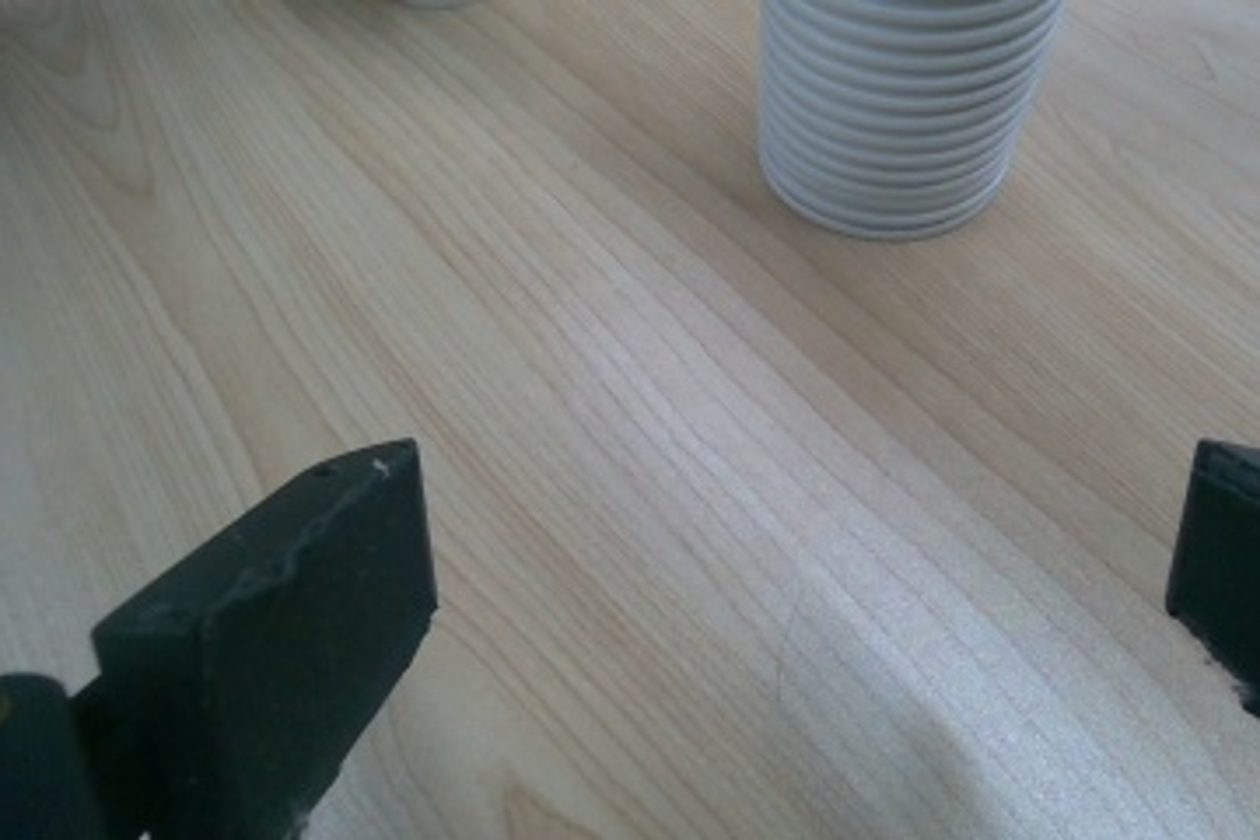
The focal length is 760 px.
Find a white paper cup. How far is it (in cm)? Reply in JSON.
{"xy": [897, 78], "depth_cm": 16.6}
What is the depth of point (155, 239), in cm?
22.0
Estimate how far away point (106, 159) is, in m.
0.239
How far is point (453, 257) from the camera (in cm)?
21.2
